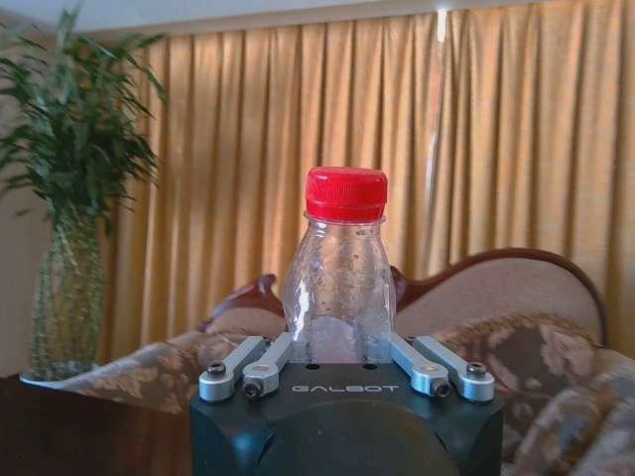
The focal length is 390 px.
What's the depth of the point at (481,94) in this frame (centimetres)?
208 cm.
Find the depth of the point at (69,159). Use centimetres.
182 cm.
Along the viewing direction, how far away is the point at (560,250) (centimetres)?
197 cm.
